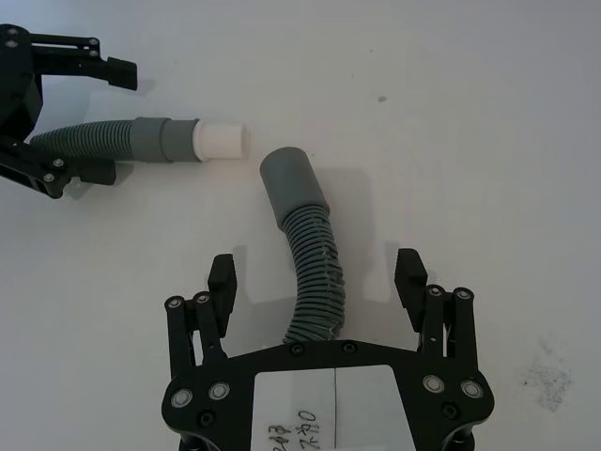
distance from camera to the spot at pixel (331, 243)? Use millimetres.
157 mm

distance from camera to the spot at pixel (24, 303)? Use millimetres.
191 mm

distance from camera to the spot at pixel (229, 44)? Use millimetres.
255 mm

distance from camera to the spot at pixel (207, 383)? Use millimetres.
107 mm

distance from camera to the spot at pixel (490, 153)? Use millimetres.
195 mm

distance from camera to the spot at pixel (391, 43)? Use millimetres.
237 mm

